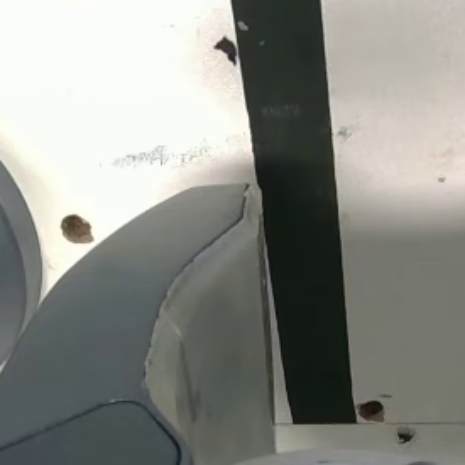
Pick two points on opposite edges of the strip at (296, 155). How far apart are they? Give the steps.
True size ≈ 2.0 cm
Opposite edges: (253, 159), (332, 152)
Size in pixels = √((332 − 253)² + (159 − 152)²) = 79 px
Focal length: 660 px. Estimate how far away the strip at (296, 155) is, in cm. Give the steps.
Distance = focal length × true size / size in pixels = 660 × 2.0 / 79 = 16.7 cm
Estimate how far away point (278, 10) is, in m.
0.149
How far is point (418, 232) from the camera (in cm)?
17.2
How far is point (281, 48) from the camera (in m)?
0.153
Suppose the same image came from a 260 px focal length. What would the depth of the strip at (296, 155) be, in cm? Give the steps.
Distance = focal length × true size / size in pixels = 260 × 2.0 / 79 = 6.6 cm
